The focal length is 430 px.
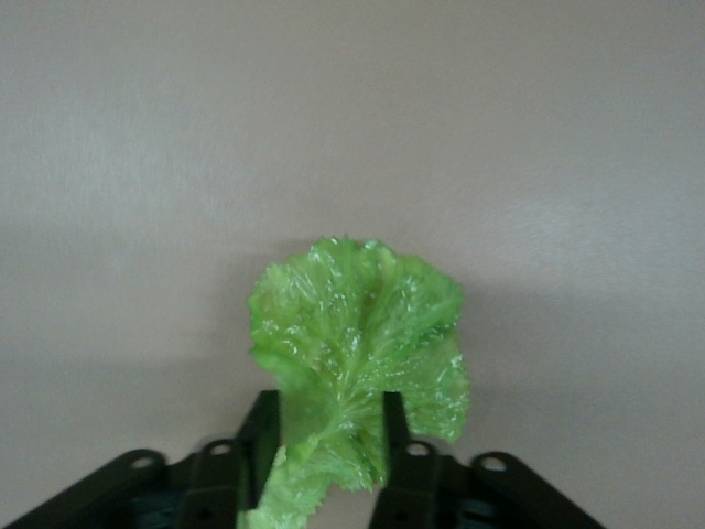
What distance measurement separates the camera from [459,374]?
0.203 m

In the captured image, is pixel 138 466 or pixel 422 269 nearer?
pixel 138 466

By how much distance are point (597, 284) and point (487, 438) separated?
10.3 cm

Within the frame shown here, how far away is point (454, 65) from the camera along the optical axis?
0.710 ft

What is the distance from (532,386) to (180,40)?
0.251m

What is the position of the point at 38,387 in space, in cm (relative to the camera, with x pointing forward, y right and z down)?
(20.3, -15.3, 5.7)

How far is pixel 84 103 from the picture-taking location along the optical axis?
0.198 m

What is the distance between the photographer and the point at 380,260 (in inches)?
7.73

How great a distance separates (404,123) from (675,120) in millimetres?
151

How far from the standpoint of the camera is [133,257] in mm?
205

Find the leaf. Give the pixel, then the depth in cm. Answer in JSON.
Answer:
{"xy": [364, 321], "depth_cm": 19.3}

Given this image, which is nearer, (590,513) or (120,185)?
(120,185)

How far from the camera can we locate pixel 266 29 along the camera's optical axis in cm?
20.5

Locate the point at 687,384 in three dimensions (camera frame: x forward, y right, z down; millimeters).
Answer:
(242, 189, 66)

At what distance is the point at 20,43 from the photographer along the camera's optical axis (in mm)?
194

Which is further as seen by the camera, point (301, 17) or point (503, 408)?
point (503, 408)

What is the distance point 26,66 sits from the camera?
0.195 meters

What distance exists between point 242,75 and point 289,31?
0.031 m
